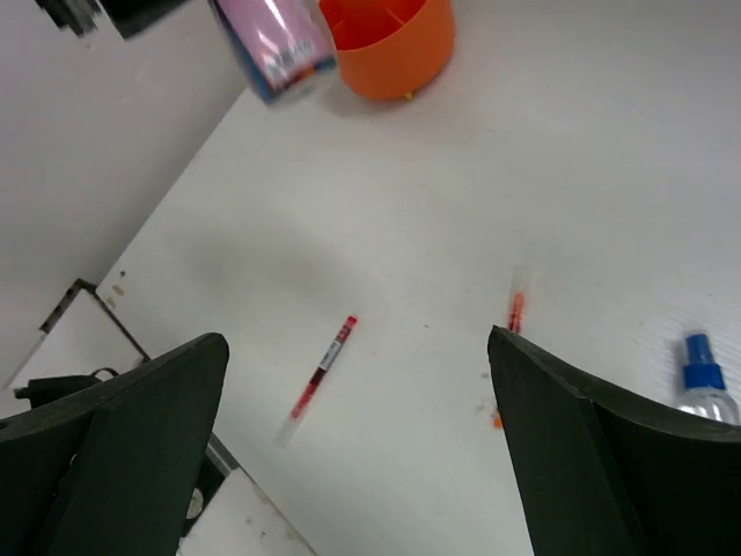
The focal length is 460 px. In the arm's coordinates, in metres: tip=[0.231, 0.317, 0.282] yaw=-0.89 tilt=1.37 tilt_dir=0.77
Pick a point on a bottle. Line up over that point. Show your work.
Bottle: at (706, 399)
Spot straight below the gripper: (505, 442)
Error right in the image ≈ 0.136 m
Error up in the image ≈ 0.014 m
Image right, in the arm's axes = (cos(yaw), sin(yaw)) = (cos(-0.89), sin(-0.89)) = (0.629, -0.777)
Image up, in the arm's axes = (-sin(yaw), cos(yaw)) = (0.777, 0.629)
Move = error right × image right + error up × image up = 0.136 × (0.629, -0.777) + 0.014 × (0.777, 0.629) = (0.096, -0.097) m
Target = tip + move = (0.231, 0.317) + (0.096, -0.097) = (0.327, 0.220) m
Length of the move = √(0.096² + (-0.097)²) = 0.136 m
Lined up already (within 0.02 m)? 0.136 ≥ 0.02, so no
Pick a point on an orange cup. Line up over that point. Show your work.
Orange cup: at (395, 43)
Spot straight below the gripper: (505, 442)
Error right in the image ≈ -0.038 m
Error up in the image ≈ 0.371 m
Image right, in the arm's axes = (cos(yaw), sin(yaw)) = (cos(-0.89), sin(-0.89)) = (0.629, -0.777)
Image up, in the arm's axes = (-sin(yaw), cos(yaw)) = (0.777, 0.629)
Move = error right × image right + error up × image up = -0.038 × (0.629, -0.777) + 0.371 × (0.777, 0.629) = (0.264, 0.263) m
Target = tip + move = (0.231, 0.317) + (0.264, 0.263) = (0.495, 0.580) m
Length of the move = √(0.264² + 0.263²) = 0.373 m
Lined up already (within 0.02 m)? 0.373 ≥ 0.02, so no
